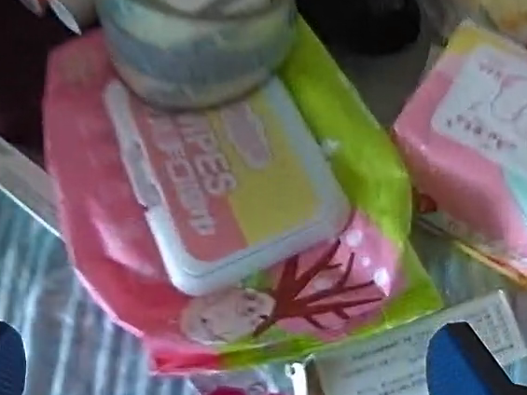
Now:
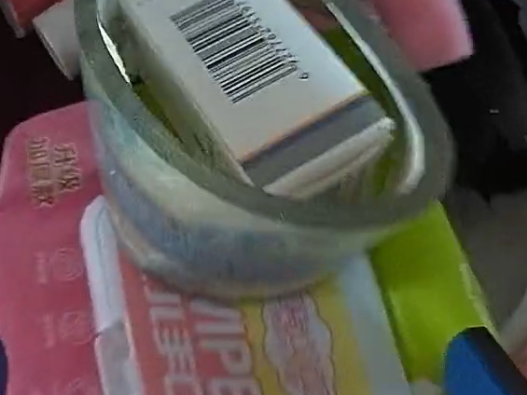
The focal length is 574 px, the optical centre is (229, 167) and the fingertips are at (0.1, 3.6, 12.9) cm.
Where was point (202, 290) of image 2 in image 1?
[181, 104]
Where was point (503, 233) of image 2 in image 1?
[391, 77]
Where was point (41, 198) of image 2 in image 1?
[76, 87]
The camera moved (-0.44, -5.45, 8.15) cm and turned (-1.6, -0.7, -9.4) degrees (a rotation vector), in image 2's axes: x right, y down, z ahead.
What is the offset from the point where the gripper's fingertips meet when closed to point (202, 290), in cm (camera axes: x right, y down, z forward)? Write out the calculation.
In image 1: (181, 104)
Lens distortion: small
Corrected for the turn = (181, 104) rotated by (1.6, 0.7, 9.4) degrees = (200, 81)
Disparity in y = 81 − 290 = -209 px
Pixels from centre = 81 − 167 = -86 px
Depth = (focal length × move down − pixels from centre × move ahead) ÷ disparity = (574 × (-5.45) − (-86) × 8.15) ÷ (-209) = (-3128.3 − (-700.9)) ÷ (-209) = -2427.4 ÷ (-209) = 11.6 cm
Right of the camera = (x − centre x) × depth ÷ focal length = (202 − 229) × 11.6 ÷ 574 = -0.5 cm
Down from the camera = (y − centre y) × depth ÷ focal length = (290 − 167) × 11.6 ÷ 574 = 2.5 cm
From the fingertips = (right, down, depth) − fingertips = (-0.5, 2.5, 11.6) − (0.1, 3.6, 12.9) = (-0.6, -1.1, -1.3) cm
Between the fingers? maybe
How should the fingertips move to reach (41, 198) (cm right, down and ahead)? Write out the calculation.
In image 1: (76, 87)
Lens distortion: small
Corrected for the turn = (76, 87) rotated by (1.6, 0.7, 9.4) degrees = (99, 47)
Disparity in y = 47 − 198 = -151 px
Pixels from centre = 47 − 167 = -120 px
Depth = (focal length × move down − pixels from centre × move ahead) ÷ disparity = (574 × (-5.45) − (-120) × 8.15) ÷ (-151) = (-3128.3 − (-978)) ÷ (-151) = -2150.3 ÷ (-151) = 14.2 cm
Right of the camera ≈ -4.8 cm
Down from the camera ≈ 0.8 cm
From the fingertips = (right, down, depth) − fingertips = (-4.8, 0.8, 14.2) − (0.1, 3.6, 12.9) = (-4.9, -2.8, 1.3) cm
Between the fingers? no
